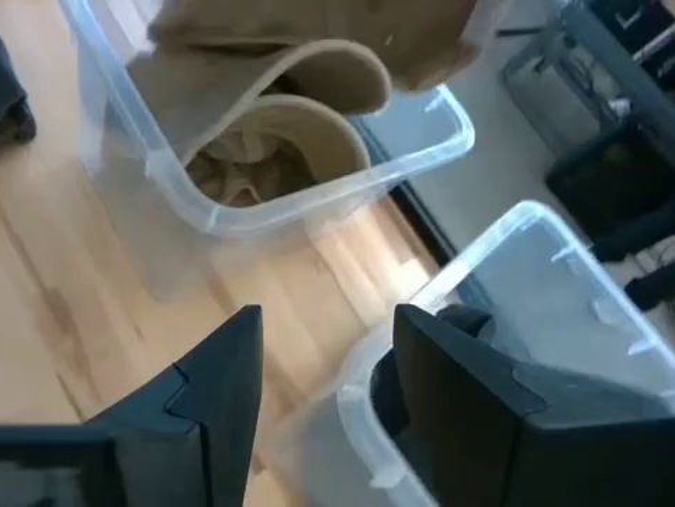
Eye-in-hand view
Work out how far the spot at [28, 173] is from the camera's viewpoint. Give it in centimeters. 31.1 centimetres
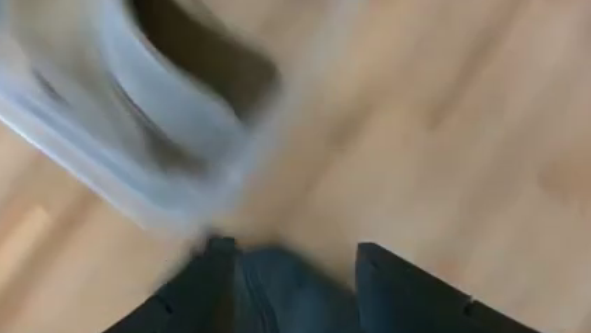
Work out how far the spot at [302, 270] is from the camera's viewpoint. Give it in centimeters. 35.2 centimetres
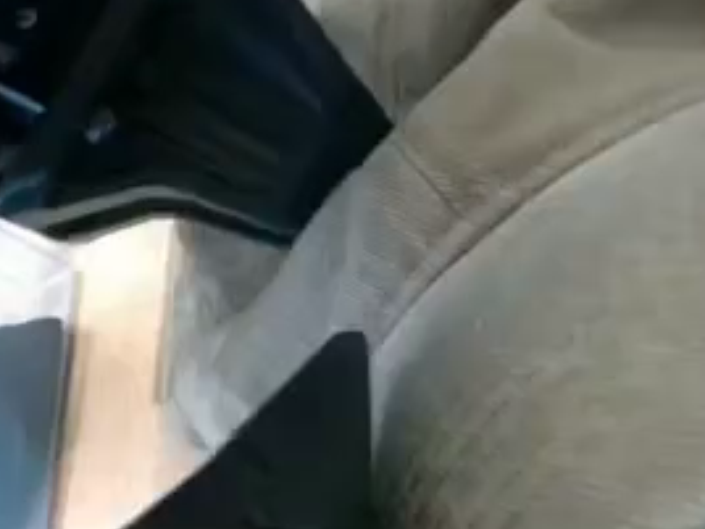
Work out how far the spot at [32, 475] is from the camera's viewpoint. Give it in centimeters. 33.7 centimetres
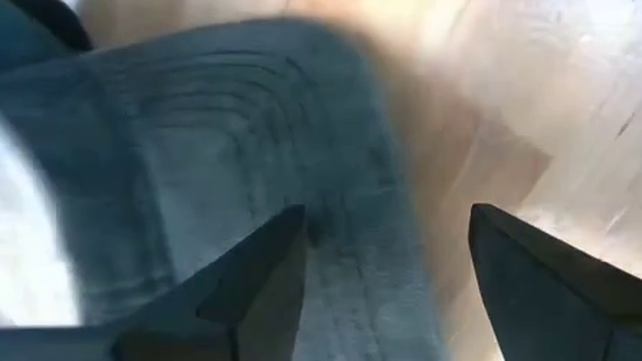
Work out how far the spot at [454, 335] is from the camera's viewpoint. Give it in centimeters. 13.2 centimetres
